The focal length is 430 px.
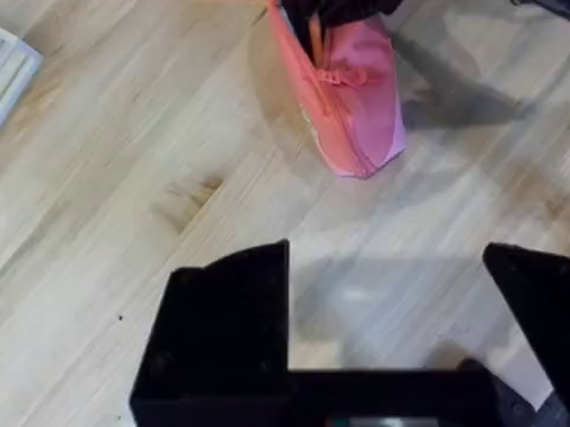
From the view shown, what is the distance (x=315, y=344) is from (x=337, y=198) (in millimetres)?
144

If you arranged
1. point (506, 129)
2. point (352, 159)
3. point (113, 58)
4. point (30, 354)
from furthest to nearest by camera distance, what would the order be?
point (113, 58) > point (30, 354) > point (506, 129) > point (352, 159)

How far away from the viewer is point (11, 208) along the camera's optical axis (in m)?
0.49

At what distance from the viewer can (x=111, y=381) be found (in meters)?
0.44

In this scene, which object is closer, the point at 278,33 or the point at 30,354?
the point at 278,33

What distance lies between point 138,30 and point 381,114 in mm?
309

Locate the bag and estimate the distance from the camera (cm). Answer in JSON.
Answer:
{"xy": [350, 95], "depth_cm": 36.0}

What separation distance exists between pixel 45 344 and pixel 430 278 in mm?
400

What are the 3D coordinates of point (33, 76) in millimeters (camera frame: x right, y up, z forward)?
(-298, 163, 518)

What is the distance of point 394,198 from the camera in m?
0.42

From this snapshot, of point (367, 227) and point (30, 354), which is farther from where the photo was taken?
point (30, 354)

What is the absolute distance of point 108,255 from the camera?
0.46 m

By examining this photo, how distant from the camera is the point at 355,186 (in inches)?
16.95

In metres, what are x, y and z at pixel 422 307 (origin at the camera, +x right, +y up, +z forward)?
(0.128, -0.088, 0.401)

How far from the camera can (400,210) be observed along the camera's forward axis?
41.9 centimetres

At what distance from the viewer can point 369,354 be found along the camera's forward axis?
402 mm

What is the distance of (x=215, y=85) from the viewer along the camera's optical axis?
1.560 feet

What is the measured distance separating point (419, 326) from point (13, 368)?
421 millimetres
